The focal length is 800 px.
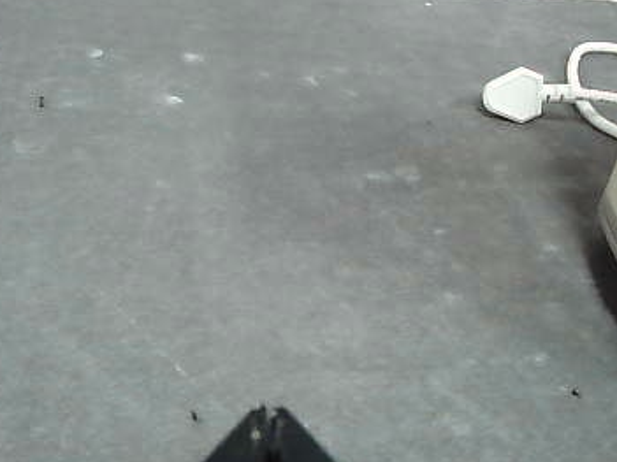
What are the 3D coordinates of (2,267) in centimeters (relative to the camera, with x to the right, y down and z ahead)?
(-12.6, 1.5, 32.2)

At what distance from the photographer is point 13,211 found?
35.8cm

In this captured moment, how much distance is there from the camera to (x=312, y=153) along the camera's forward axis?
1.457 ft

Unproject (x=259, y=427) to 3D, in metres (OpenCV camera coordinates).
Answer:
(-0.007, 0.030, 0.119)

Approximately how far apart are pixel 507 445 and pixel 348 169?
0.639ft

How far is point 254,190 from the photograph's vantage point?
402mm

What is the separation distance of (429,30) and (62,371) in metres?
0.459

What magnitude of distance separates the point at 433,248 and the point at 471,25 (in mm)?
347

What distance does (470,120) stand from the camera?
509 millimetres

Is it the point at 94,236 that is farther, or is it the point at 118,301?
the point at 94,236

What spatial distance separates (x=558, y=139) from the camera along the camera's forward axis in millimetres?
502

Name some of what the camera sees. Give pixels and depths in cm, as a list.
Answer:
- grey desk (134, 236): 35.5 cm

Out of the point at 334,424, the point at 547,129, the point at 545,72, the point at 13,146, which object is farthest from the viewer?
the point at 545,72

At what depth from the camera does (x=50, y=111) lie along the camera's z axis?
44.5 cm

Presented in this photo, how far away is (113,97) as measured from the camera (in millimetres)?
471

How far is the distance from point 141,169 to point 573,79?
33.2cm

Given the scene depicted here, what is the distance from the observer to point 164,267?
0.338m

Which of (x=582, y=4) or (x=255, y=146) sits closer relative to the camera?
(x=255, y=146)
